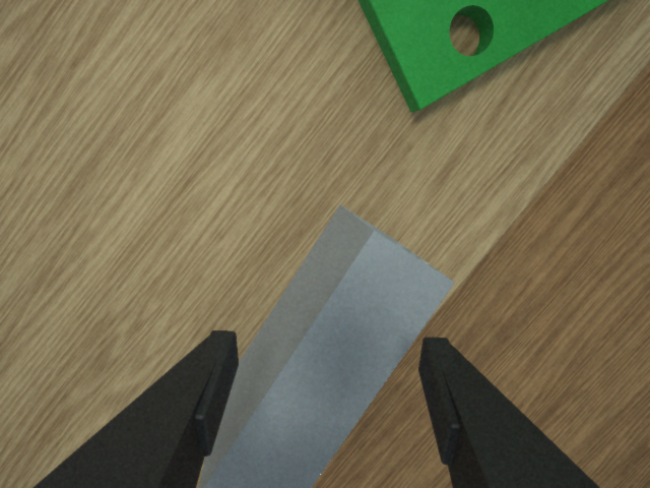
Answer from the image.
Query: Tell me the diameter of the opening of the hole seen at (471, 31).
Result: About 0.9 inches
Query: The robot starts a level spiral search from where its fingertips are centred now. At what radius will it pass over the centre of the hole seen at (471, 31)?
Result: About 5.4 inches
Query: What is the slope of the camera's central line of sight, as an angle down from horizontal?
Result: About 75°
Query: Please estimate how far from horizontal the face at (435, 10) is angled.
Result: About 0°
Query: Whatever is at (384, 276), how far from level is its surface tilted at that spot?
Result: About 0°
